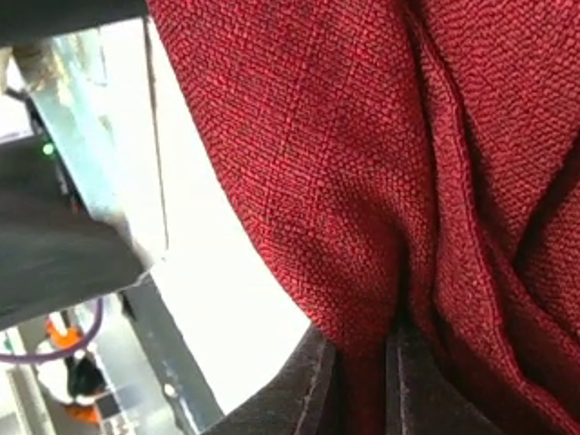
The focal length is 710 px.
Prompt: Range to the point at x=51, y=164? Reply in plain English.
Response: About 533 millimetres from the camera.

Prompt: Is it the point at x=138, y=66 or the point at x=546, y=325 that's closer to the camera? Reply in plain English.
Response: It looks like the point at x=546, y=325 is nearer.

Prompt: From this vantage point, how far off is the point at x=40, y=312? Reply in plain English.
Response: 120 millimetres, roughly.

Prompt: Estimate the distance that separates the point at x=198, y=227 and the point at x=464, y=261. Reply in plain English.
Response: About 199 millimetres.

Prompt: Is the point at x=464, y=261 nearer than 300 millimetres to the camera or not? Answer yes or no.
Response: yes

Prompt: Tell me the distance between the point at x=104, y=38 and the point at x=546, y=325. Reply in plain English.
Response: I get 248 millimetres.

